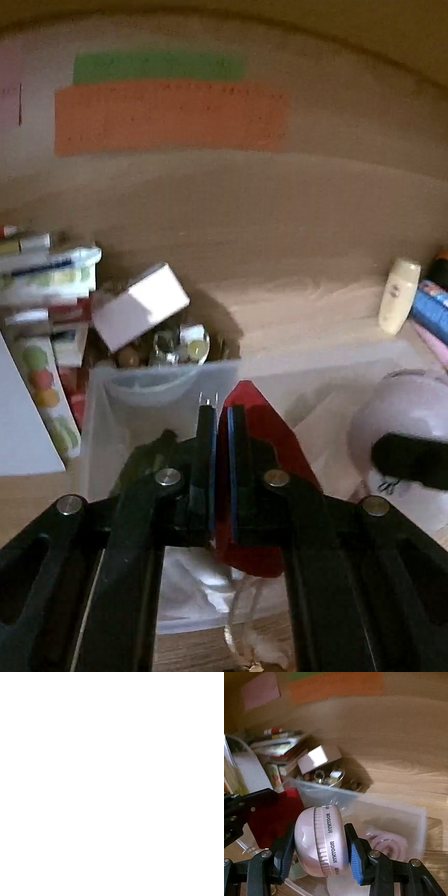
Seen from the camera, the round pale pink case at (321, 841) lies at a depth of 0.09 m.
The straight-line distance between the spot at (264, 741) and the round pale pink case at (321, 841) is 0.30 m.
The distance from the camera to the spot at (300, 706) exceeds that to the spot at (389, 719) by 0.04 m.
The spot at (357, 700) is at a depth of 0.24 m.
The distance between the lens and the spot at (303, 680) is 0.24 m.
A straight line from the spot at (285, 863) to the spot at (389, 719) would be 0.28 m long.
The camera is separated from the spot at (285, 863) by 0.07 m.
